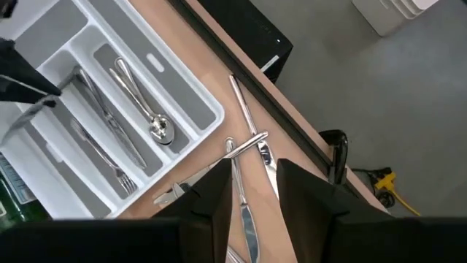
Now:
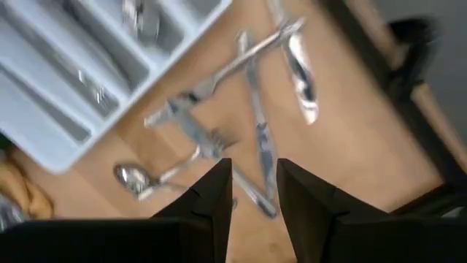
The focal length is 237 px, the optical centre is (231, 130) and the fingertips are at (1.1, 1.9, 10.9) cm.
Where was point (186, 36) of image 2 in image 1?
[191, 142]
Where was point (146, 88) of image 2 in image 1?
[159, 176]
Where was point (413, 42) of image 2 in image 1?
[336, 145]
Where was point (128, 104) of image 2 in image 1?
[145, 189]
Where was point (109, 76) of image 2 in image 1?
[134, 168]
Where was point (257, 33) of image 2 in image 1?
[238, 140]
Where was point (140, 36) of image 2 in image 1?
[162, 141]
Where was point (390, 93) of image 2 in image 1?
[330, 179]
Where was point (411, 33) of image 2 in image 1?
[334, 139]
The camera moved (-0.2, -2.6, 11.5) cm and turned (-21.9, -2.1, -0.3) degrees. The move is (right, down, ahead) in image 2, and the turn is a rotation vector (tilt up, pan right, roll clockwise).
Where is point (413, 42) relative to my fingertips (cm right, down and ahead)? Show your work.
Match in image 1: (336, 145)
Lens distortion: small
Without the rotation = (336, 145) rotated by (21.9, 2.1, 0.3) degrees = (353, 52)
Disparity in x = 353 - 413 = -60 px
Pixels from centre = 353 - 231 = 122 px
Depth = (focal length × move right - pixels from centre × move ahead) / disparity = (237 × (-0.2) - 122 × 11.5) / (-60) = (-47.4 - 1403) / (-60) = -1450.4 / (-60) = 24.2 cm
Right of the camera ≈ 18.8 cm
Down from the camera ≈ -9.2 cm
Offset = (right, down, depth) - fingertips = (18.8, -9.2, 24.2) - (1.1, 1.9, 10.9) = (17.7, -11.1, 13.3) cm
Between the fingers? no
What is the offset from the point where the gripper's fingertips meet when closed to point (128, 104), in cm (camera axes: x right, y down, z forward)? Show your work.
Match in image 1: (145, 189)
Lens distortion: small
Without the rotation = (145, 189) rotated by (21.9, 2.1, 0.3) degrees = (156, 96)
Disparity in x = 156 - 128 = 28 px
Pixels from centre = 156 - 231 = -75 px
Depth = (focal length × move right - pixels from centre × move ahead) / disparity = (237 × (-0.2) - (-75) × 11.5) / 28 = (-47.4 - (-862.5)) / 28 = 815.1 / 28 = 29.1 cm
Right of the camera = (x - centre x) × depth / focal length = (128 - 231) × 29.1 / 237 = -12.6 cm
Down from the camera = (y - centre y) × depth / focal length = (104 - 130) × 29.1 / 237 = -3.2 cm
Offset = (right, down, depth) - fingertips = (-12.6, -3.2, 29.1) - (1.1, 1.9, 10.9) = (-13.7, -5.1, 18.2) cm
Between the fingers? no
